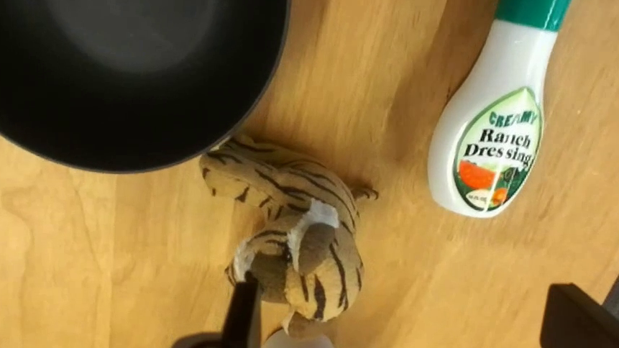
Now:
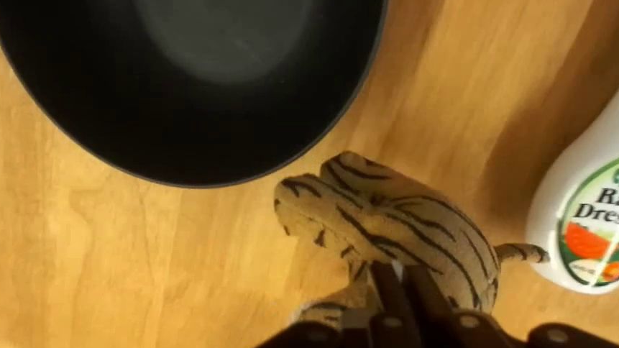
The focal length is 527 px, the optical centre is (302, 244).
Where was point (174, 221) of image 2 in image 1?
[112, 208]
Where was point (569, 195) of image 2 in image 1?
[458, 138]
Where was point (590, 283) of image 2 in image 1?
[484, 209]
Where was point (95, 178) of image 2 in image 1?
[26, 177]
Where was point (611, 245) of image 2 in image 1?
[495, 175]
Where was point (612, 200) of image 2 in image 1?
[491, 138]
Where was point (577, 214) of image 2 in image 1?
[466, 153]
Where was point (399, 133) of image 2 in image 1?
[310, 101]
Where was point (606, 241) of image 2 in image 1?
[491, 173]
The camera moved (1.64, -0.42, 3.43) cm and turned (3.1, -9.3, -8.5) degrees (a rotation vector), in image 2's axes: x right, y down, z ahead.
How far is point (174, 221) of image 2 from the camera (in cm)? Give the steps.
Match in image 1: (112, 208)
Lens distortion: small
Without the rotation = (112, 208) rotated by (-3.1, 9.3, 8.5) degrees = (209, 217)
Parallax in x = 209 − 174 = 35 px
Pixels from centre = 209 − 302 = -93 px
Depth = (focal length × move right − pixels from centre × move ahead) ÷ parallax = (527 × 1.64 − (-93) × 3.43) ÷ 35 = (864.28 − (-318.99)) ÷ 35 = 1183.27 ÷ 35 = 33.8 cm
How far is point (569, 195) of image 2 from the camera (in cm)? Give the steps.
Match in image 1: (458, 138)
Lens distortion: small
Without the rotation = (458, 138) rotated by (-3.1, 9.3, 8.5) degrees = (568, 193)
Parallax in y = 193 − 195 = -2 px, too small to triangulate
Depth ≈ 25.4 cm
